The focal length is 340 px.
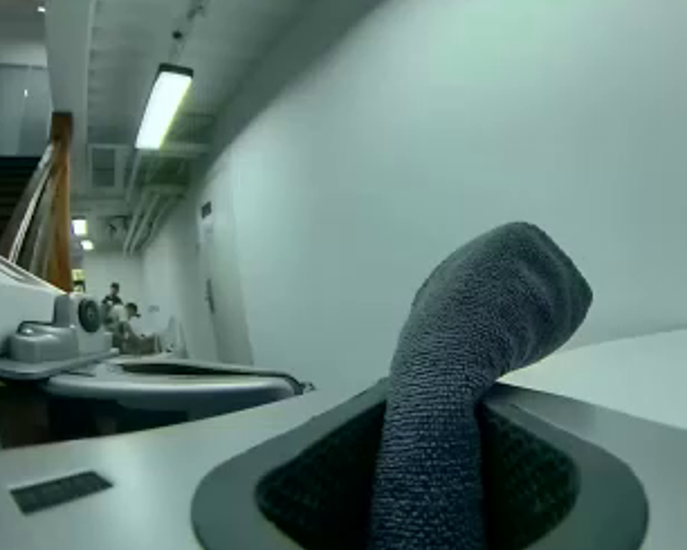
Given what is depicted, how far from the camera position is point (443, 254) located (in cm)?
114.6

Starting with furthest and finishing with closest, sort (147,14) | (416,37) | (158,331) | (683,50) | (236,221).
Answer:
1. (158,331)
2. (236,221)
3. (147,14)
4. (416,37)
5. (683,50)

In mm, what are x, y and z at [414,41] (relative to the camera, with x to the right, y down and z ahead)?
(235, -890, 1085)

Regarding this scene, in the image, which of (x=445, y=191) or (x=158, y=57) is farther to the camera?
(x=158, y=57)

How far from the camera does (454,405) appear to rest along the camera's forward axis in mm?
82

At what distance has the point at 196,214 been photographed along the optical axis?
3506 mm

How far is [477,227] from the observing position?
1.020m

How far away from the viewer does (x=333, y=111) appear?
1.526 metres

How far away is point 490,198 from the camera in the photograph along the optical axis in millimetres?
961

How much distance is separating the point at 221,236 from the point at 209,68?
1.349 metres

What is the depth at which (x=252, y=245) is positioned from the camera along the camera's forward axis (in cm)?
242.1

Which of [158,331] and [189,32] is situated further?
[158,331]

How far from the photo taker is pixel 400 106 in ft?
3.912

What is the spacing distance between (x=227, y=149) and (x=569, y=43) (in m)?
2.567

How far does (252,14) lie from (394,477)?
232.3 centimetres

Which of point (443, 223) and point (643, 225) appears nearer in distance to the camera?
point (643, 225)

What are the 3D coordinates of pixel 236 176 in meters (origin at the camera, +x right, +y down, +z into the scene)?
(-0.832, -0.726, 2.542)

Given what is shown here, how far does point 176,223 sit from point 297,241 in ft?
9.979

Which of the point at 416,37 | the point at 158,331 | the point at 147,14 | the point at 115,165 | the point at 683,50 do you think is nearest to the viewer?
the point at 683,50

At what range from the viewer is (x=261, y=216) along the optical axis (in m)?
2.252

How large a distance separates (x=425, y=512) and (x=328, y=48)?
1861 mm

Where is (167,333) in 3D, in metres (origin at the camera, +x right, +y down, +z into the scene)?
(-2.594, 0.891, 4.993)

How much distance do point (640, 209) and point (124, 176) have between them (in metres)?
4.176
